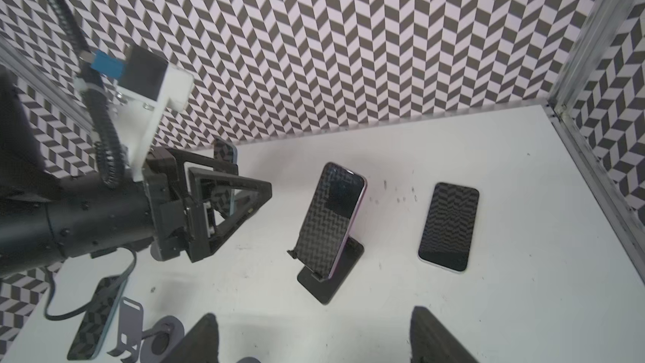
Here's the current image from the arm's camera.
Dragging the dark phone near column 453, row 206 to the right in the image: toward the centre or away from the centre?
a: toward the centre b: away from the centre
b
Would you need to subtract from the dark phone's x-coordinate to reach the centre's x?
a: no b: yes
b
